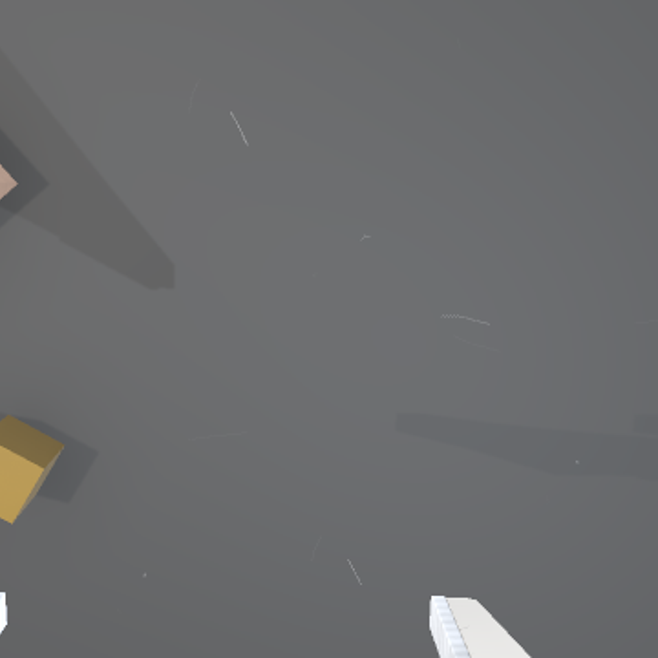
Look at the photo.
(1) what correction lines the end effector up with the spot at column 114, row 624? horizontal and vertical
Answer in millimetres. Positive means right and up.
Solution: -59, -97
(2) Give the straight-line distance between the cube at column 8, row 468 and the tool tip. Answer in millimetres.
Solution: 147
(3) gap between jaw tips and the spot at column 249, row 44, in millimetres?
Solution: 188
